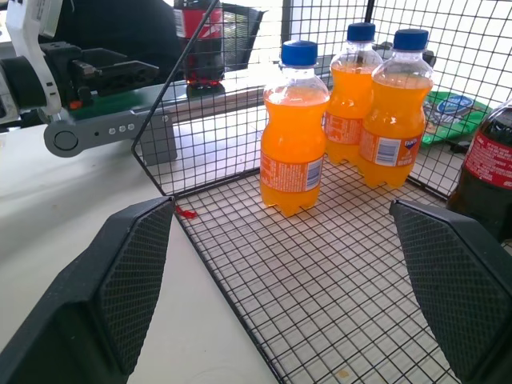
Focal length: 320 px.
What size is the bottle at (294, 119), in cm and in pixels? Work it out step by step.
Physical size ≈ 16.1 cm
Edges: (290, 215), (298, 41)
Size in pixels = √((298 - 290)² + (215 - 41)²) = 174 px
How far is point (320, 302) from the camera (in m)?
0.24
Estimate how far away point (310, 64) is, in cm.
26.4
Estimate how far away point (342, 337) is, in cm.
21.6
